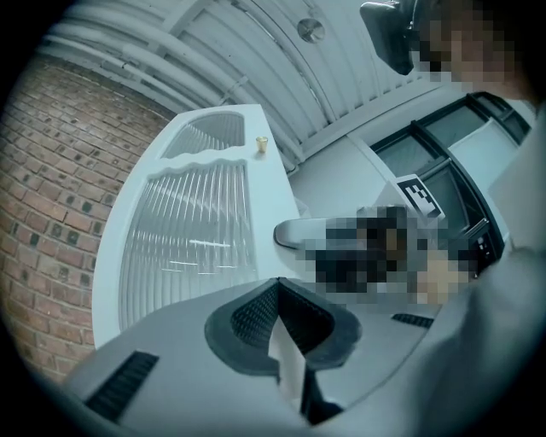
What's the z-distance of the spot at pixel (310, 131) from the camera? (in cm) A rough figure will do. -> 141 centimetres
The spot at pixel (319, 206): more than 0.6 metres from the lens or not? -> yep
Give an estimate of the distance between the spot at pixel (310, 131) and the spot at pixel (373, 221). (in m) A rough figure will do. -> 1.73 metres
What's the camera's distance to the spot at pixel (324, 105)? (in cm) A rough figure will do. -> 112 centimetres
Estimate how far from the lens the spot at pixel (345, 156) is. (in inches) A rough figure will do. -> 49 inches
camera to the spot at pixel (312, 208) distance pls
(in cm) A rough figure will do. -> 133 centimetres
